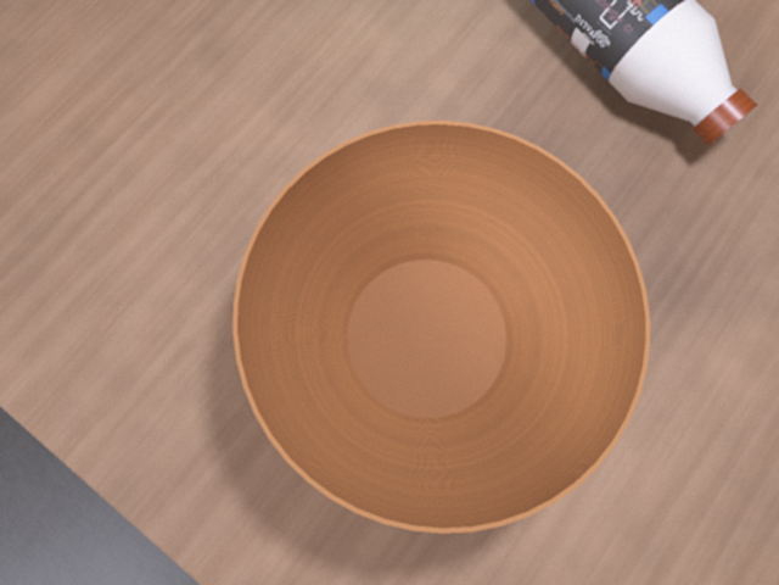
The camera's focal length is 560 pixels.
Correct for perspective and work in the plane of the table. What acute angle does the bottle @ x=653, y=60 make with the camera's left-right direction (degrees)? 52 degrees
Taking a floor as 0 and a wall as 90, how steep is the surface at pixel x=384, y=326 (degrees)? 0 degrees
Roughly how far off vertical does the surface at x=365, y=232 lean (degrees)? 35 degrees
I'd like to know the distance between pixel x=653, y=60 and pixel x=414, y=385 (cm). 21.4 cm
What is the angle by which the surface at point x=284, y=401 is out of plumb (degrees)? 24 degrees
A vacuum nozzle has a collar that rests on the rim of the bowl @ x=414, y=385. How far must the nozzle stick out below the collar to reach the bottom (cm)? 7.5 cm
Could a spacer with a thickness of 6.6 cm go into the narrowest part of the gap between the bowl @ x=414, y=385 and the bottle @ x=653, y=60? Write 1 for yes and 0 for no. 1
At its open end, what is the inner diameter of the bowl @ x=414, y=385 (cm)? 16.6 cm
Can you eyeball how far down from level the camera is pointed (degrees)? 77 degrees
